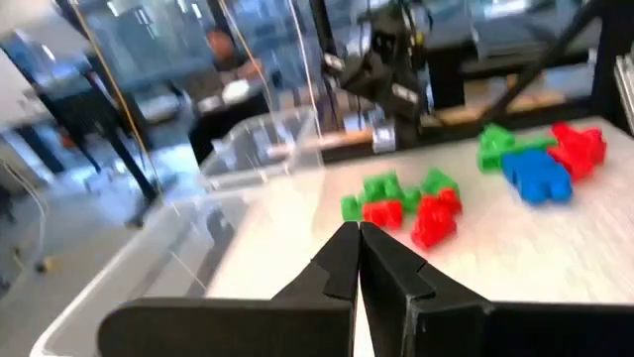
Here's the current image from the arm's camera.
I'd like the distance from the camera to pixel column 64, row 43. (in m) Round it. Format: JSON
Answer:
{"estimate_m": 2.9}
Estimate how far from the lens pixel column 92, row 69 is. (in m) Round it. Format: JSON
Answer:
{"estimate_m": 2.1}
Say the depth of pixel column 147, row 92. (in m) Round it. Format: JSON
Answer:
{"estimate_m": 3.3}
